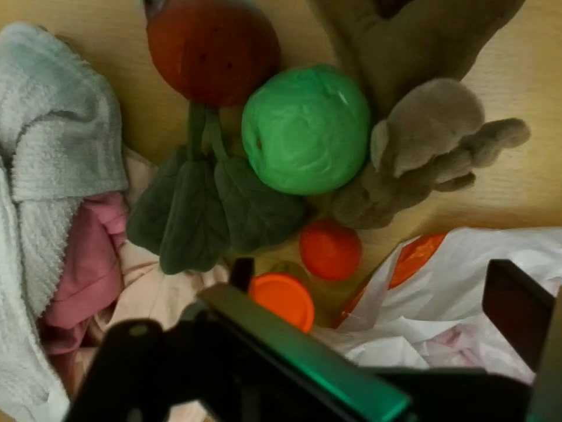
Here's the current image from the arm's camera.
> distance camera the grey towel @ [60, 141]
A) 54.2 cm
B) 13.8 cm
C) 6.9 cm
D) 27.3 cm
D)
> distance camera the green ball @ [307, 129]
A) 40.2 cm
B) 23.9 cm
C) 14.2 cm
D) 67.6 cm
B)
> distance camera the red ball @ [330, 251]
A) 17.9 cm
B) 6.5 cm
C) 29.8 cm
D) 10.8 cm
C)
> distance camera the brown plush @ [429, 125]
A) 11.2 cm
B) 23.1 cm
B)
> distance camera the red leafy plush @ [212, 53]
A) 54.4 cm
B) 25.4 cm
B)
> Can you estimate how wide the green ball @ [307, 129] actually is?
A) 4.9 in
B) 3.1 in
B)
